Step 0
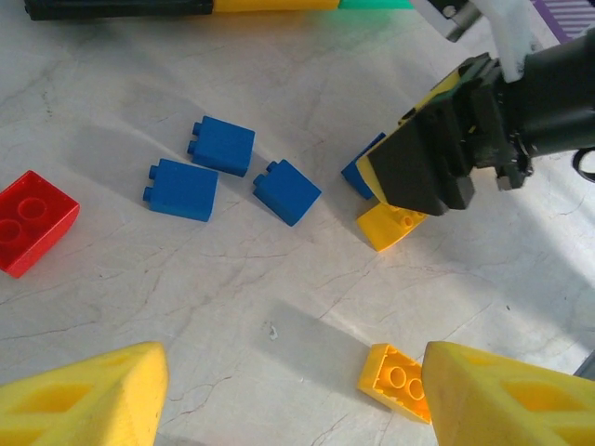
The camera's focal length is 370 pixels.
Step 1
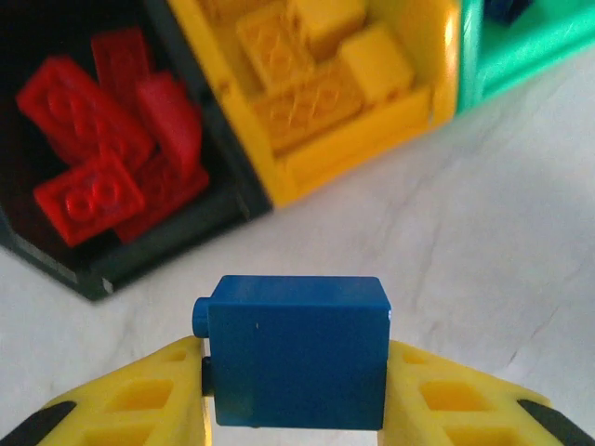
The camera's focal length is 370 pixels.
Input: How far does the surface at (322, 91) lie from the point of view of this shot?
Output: 22.4 centimeters
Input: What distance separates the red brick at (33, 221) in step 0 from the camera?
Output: 18.9 centimeters
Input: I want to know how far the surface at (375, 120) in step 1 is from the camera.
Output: 20.2 centimeters
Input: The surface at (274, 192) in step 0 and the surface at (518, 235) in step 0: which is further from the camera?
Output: the surface at (518, 235) in step 0
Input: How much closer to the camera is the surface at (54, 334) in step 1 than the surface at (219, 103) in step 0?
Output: 4.4 centimeters
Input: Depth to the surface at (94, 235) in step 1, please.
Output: 20.7 centimeters
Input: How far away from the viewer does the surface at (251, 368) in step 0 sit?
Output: 22.6 centimeters
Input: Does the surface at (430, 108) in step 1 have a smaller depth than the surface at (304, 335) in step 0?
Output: yes
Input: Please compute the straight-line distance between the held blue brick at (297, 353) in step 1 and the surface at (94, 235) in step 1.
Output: 17.2 centimeters
